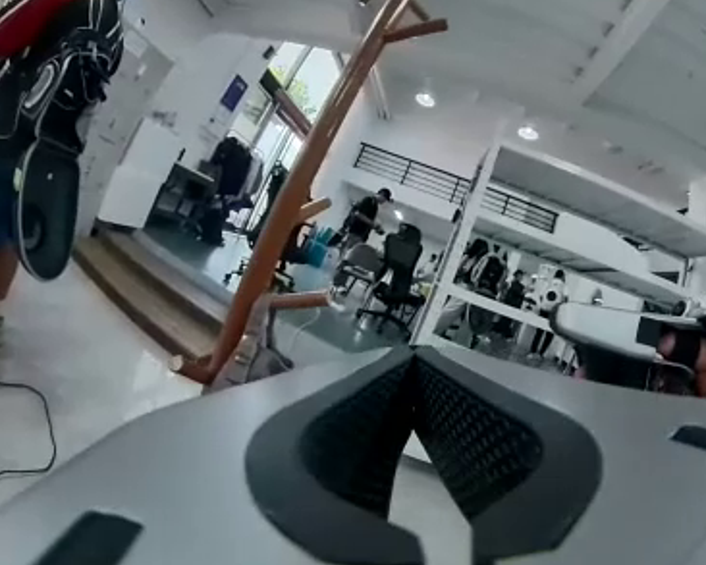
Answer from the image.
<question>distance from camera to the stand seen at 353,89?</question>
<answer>0.32 m.</answer>
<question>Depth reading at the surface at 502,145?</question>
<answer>1.32 m.</answer>
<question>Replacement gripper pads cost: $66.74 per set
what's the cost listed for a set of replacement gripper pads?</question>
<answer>A set of replacement gripper pads costs $66.74.</answer>
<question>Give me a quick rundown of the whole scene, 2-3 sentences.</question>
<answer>Tilted view of a bright indoor workspace with white walls, office chairs and several people in the background. A brown wooden pole with short pegs rises near the middle, with a white shelving frame to its right. The gripper's grey body and black jaws fill the bottom of the frame.</answer>
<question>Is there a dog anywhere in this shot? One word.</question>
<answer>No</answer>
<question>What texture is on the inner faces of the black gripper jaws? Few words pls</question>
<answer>Grid of small raised bumps</answer>
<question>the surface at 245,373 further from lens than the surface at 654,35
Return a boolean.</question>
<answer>False</answer>
